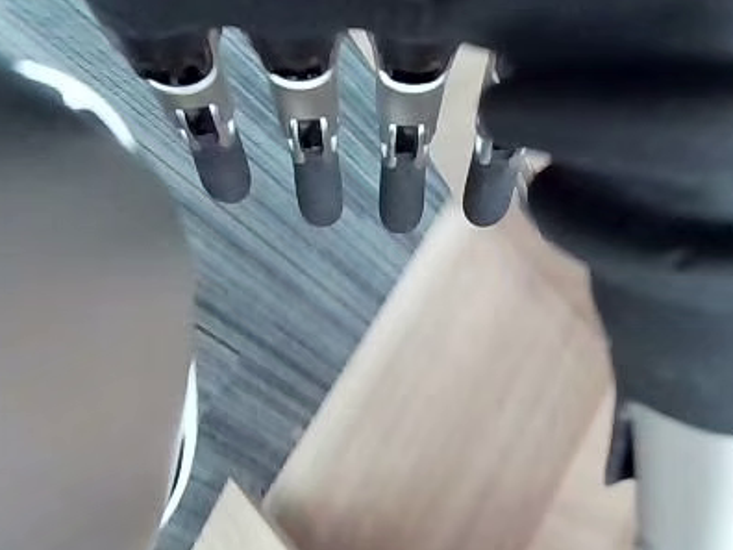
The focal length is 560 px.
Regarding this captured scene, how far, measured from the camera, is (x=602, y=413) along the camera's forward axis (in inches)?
29.22

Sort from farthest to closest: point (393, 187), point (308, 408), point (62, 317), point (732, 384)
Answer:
1. point (308, 408)
2. point (393, 187)
3. point (62, 317)
4. point (732, 384)

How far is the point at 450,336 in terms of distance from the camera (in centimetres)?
67.2

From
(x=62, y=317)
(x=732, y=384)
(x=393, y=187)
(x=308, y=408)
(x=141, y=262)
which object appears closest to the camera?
(x=732, y=384)

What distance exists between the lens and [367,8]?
0.220 ft

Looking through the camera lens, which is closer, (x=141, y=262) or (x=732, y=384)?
(x=732, y=384)

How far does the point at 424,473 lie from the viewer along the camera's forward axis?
2.127 ft

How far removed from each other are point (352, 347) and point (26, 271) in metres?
0.58

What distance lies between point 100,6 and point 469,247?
0.63 meters

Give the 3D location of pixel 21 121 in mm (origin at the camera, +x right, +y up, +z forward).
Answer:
(-66, 29, 114)

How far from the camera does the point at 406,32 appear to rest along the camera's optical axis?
68 millimetres

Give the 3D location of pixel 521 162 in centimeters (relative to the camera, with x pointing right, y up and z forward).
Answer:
(3.9, 2.8, 14.2)

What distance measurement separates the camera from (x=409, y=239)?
71.5 centimetres

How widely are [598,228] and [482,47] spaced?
0.076ft

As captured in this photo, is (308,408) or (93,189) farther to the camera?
(308,408)

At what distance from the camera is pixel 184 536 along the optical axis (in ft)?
1.92

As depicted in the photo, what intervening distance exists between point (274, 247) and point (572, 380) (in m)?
0.43

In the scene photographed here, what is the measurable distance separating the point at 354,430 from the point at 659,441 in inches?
22.86

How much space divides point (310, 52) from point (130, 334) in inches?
2.96

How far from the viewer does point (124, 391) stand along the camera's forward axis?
0.13 metres

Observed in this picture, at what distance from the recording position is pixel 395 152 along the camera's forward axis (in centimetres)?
15.6

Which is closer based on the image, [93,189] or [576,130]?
[576,130]

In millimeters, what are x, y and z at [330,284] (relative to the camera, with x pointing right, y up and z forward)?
(-42, -11, 668)
